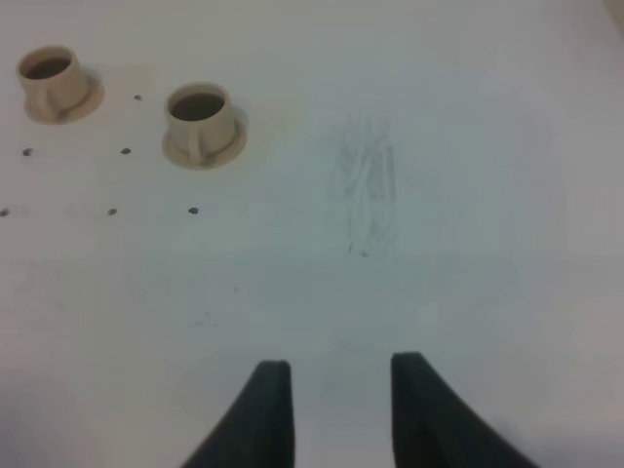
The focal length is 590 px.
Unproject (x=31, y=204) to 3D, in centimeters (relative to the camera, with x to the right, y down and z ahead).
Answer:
(-22.1, -2.7, 47.2)

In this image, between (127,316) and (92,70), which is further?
(92,70)

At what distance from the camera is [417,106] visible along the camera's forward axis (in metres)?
0.53

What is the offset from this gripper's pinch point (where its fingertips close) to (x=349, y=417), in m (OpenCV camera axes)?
(0.019, 0.077, 0.232)

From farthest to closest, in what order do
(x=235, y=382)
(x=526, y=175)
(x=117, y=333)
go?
1. (x=526, y=175)
2. (x=117, y=333)
3. (x=235, y=382)

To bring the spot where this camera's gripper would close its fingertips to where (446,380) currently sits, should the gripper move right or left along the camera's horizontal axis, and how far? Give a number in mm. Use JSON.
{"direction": "right", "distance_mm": 79}

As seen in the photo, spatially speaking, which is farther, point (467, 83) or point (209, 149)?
point (467, 83)

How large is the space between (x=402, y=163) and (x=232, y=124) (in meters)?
0.15

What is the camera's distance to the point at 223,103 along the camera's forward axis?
1.594ft

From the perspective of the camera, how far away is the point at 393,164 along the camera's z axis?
0.48m

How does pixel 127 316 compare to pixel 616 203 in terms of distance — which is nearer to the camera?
pixel 127 316

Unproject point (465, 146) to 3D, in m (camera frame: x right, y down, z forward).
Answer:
(0.130, -0.076, 0.493)

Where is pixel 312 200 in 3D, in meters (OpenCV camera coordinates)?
(0.002, -0.030, 0.462)

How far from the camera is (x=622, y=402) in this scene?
0.35 metres

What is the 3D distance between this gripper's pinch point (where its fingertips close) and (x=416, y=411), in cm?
3.0

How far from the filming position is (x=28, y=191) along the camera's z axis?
1.577 feet

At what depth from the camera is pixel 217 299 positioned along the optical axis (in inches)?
16.06

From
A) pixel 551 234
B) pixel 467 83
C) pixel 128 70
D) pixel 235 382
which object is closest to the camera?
pixel 235 382

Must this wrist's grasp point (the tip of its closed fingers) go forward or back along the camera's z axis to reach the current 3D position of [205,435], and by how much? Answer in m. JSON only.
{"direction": "forward", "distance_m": 0.231}

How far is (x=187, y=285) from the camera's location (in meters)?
0.42

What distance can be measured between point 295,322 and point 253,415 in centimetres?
30.2

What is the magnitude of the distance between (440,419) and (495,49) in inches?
21.75

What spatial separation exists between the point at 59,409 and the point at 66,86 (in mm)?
290

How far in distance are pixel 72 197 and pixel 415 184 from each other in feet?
0.90

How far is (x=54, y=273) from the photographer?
0.43m

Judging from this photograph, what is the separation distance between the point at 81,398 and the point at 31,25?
454mm

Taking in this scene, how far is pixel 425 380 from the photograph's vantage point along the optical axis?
0.10 meters
